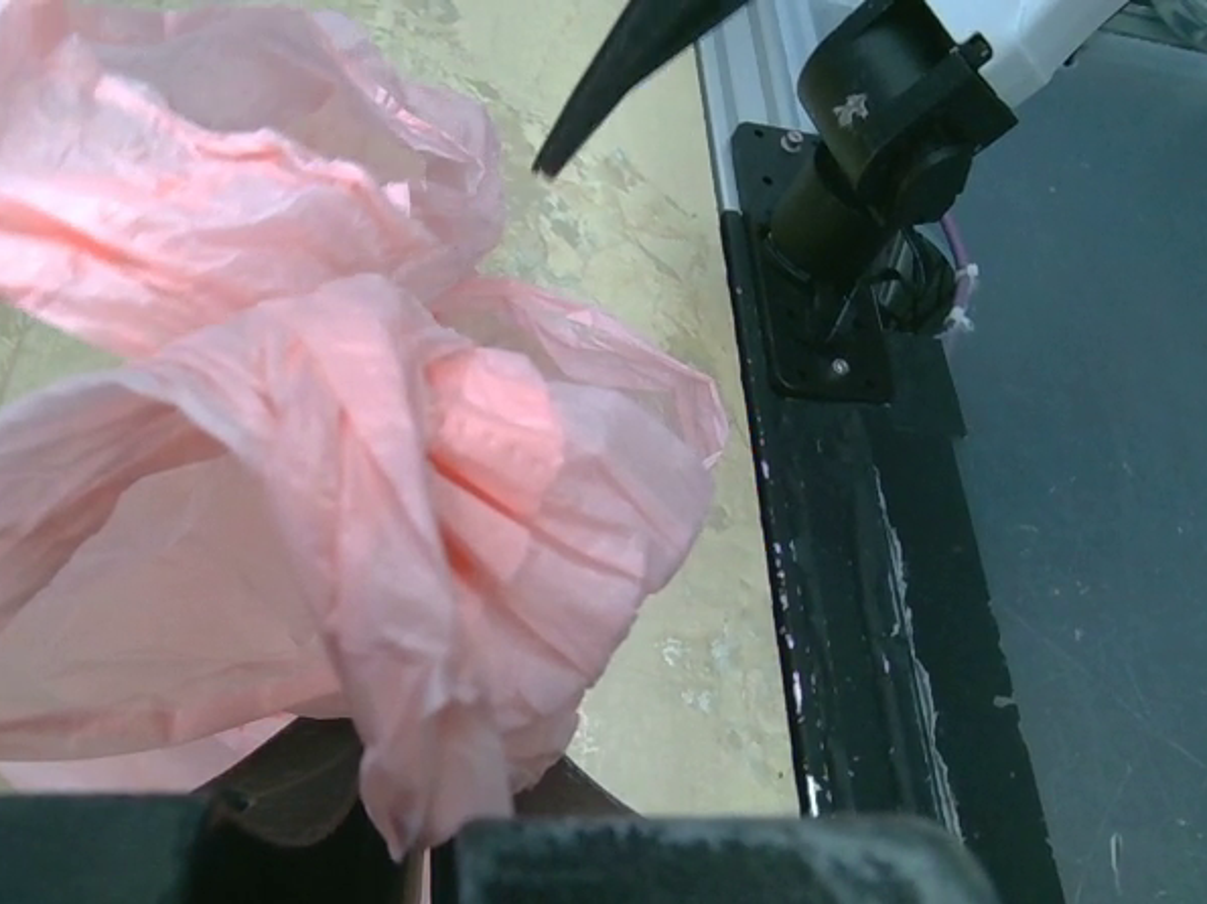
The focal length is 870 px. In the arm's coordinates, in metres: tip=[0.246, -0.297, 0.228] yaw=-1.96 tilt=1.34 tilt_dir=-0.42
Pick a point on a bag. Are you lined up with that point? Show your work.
Bag: at (345, 515)
Going straight down, the gripper lands at: (435, 636)
Offset right in the image ≈ -0.016 m
Offset up in the image ≈ -0.009 m (as if seen from straight overhead; perspective puts the point's pixel above the landing spot)
Image right, in the arm's axes = (cos(yaw), sin(yaw)) = (cos(-1.96), sin(-1.96)) = (-0.379, -0.925)
Image up, in the arm's axes = (-sin(yaw), cos(yaw)) = (0.925, -0.379)
Move = offset right · image right + offset up · image up = -0.016 · (-0.379, -0.925) + (-0.009) · (0.925, -0.379) = (-0.002, 0.018) m
Goal = tip + move = (0.246, -0.297) + (-0.002, 0.018) = (0.244, -0.279) m
Distance to move = √((-0.002)² + 0.018²) = 0.018 m
Lined up (within 0.02 m)? 0.018 < 0.02, so yes
